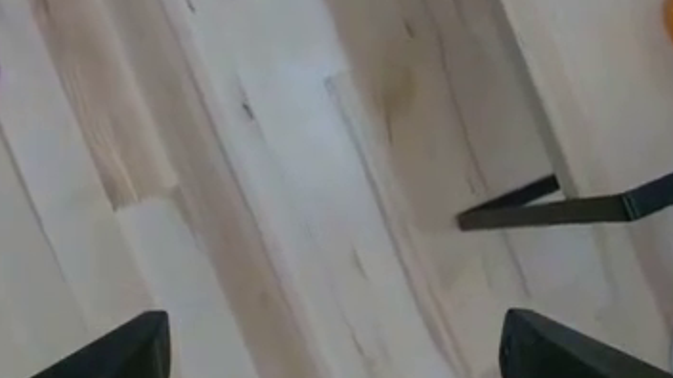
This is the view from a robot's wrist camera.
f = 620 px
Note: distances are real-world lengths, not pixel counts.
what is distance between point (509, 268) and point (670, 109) distance from point (509, 268) to point (670, 109) is roughly 16.4 cm
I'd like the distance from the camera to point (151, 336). The camera sees point (151, 336) at a depth of 9.0 cm.
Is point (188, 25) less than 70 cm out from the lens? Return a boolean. True
